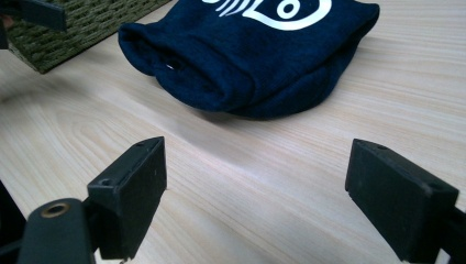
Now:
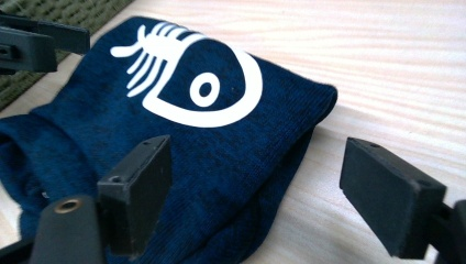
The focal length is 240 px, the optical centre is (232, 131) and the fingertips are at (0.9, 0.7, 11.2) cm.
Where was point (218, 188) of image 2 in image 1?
[304, 53]
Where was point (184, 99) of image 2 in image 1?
[273, 14]
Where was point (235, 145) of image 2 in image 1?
[313, 34]
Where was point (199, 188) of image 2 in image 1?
[288, 57]
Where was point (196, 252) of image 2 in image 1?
[290, 84]
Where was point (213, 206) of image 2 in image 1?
[303, 59]
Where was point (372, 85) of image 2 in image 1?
[395, 27]
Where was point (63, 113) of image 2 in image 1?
[173, 25]
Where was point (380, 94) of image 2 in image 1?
[402, 31]
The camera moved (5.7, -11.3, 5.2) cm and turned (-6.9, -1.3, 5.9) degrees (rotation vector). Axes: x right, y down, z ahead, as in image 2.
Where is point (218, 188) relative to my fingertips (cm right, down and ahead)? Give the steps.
In image 1: (304, 53)
Lens distortion: small
With the camera's turn undone = (304, 53) rotated by (6.9, 1.3, -5.9) degrees = (303, 11)
Shift in y = 11 - 188 = -177 px
Pixels from centre = 11 - 131 = -120 px
Depth = (focal length * move down - pixels from centre * move ahead) / shift = (240 * (-11.3) - (-120) * 5.2) / (-177) = (-2712 - (-624)) / (-177) = -2088 / (-177) = 11.8 cm
Right of the camera = (x - centre x) * depth / focal length = (218 - 232) * 11.8 / 240 = -0.7 cm
Down from the camera = (y - centre y) * depth / focal length = (188 - 131) * 11.8 / 240 = 2.8 cm
From the fingertips = (right, down, depth) - fingertips = (-0.7, 2.8, 11.8) - (0.9, 0.7, 11.2) = (-1.6, 2.1, 0.6) cm
Is that point where the fingertips would close? no
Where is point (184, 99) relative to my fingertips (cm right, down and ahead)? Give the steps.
In image 1: (273, 14)
Lens distortion: small
With the camera's turn undone = (273, 14) rotated by (6.9, 1.3, -5.9) degrees = (267, -29)
Shift in y = -29 - 99 = -128 px
Pixels from centre = -29 - 131 = -160 px
Depth = (focal length * move down - pixels from centre * move ahead) / shift = (240 * (-11.3) - (-160) * 5.2) / (-128) = (-2712 - (-832)) / (-128) = -1880 / (-128) = 14.7 cm
Right of the camera = (x - centre x) * depth / focal length = (184 - 232) * 14.7 / 240 = -2.9 cm
Down from the camera = (y - centre y) * depth / focal length = (99 - 131) * 14.7 / 240 = -2.0 cm
From the fingertips = (right, down, depth) - fingertips = (-2.9, -2.0, 14.7) - (0.9, 0.7, 11.2) = (-3.8, -2.7, 3.5) cm
Is that point where the fingertips would close? no
